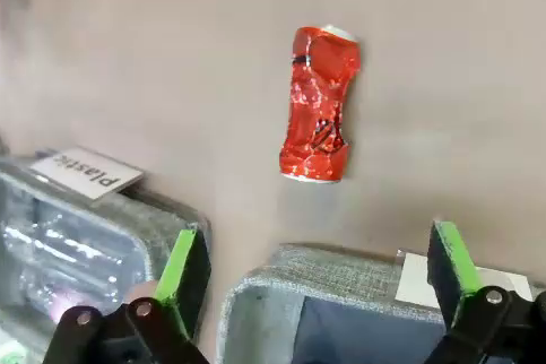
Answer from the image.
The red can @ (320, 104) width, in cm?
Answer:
roughly 4.6cm
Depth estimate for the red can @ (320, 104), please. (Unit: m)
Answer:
roughly 0.318m
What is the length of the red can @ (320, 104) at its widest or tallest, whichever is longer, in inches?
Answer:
roughly 4.9in
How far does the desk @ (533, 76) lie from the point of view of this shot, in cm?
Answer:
roughly 30.9cm
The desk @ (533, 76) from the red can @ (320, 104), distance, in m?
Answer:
roughly 0.183m
